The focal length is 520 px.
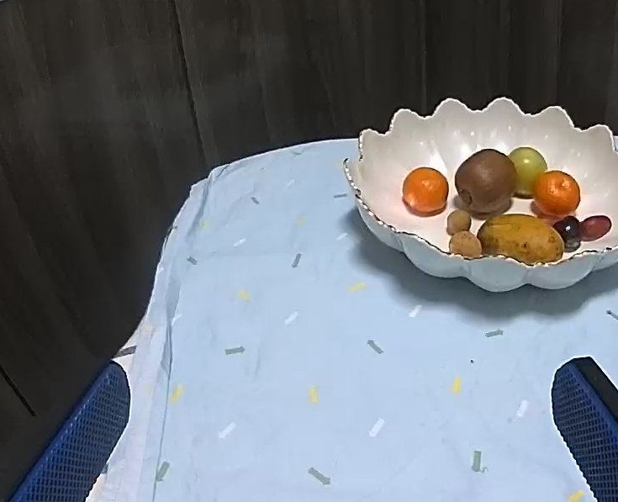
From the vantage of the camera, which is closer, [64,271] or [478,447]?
[478,447]

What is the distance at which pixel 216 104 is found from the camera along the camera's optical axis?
67.6 cm

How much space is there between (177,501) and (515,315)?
0.916ft

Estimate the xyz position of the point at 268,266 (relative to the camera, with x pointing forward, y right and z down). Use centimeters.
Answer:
(45.8, -3.6, 1.4)

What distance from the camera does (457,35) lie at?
2.563 feet

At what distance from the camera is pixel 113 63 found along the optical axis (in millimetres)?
566

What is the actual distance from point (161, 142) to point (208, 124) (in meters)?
0.070

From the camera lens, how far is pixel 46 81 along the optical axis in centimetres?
52.5

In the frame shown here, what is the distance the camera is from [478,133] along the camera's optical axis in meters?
0.543

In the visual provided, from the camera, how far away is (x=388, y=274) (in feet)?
1.436

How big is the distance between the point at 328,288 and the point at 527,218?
17.8cm

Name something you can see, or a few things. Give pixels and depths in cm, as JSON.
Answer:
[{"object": "light blue patterned cloth", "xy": [389, 442], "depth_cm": 30.7}, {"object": "green fruit", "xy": [525, 165], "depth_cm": 47.5}, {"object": "yellow-brown mango", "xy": [520, 239], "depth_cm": 39.6}, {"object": "brown kiwi", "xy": [483, 177], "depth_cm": 45.2}, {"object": "white scalloped bowl", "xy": [616, 169], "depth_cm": 44.1}]

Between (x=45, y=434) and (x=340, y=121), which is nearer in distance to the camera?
(x=45, y=434)

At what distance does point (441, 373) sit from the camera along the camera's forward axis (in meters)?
0.348

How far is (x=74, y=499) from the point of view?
0.269ft

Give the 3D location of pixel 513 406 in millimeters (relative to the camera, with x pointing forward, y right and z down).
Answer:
(314, 133, 105)

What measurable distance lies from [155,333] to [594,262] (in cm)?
34.1

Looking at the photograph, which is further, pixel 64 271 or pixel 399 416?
pixel 64 271
